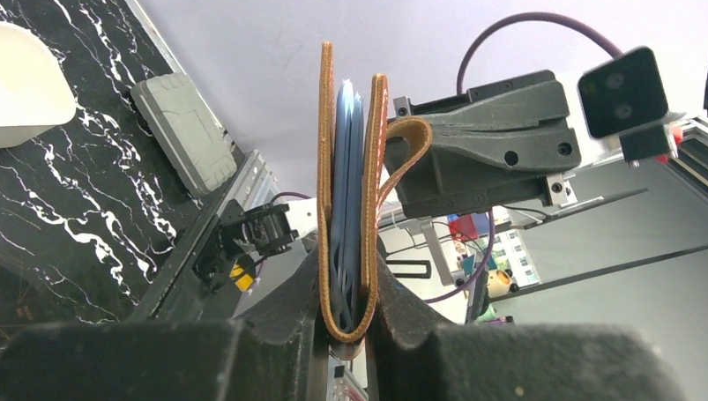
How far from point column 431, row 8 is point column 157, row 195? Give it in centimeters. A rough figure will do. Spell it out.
fifty-nine centimetres
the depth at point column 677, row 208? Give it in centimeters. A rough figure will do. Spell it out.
two hundred ninety-five centimetres
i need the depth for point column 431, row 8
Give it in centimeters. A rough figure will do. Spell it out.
seventy-two centimetres
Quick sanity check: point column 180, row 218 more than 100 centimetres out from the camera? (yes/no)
no
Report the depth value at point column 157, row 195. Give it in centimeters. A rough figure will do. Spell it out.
fifty-eight centimetres
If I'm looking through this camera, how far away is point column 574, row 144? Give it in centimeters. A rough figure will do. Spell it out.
twenty centimetres
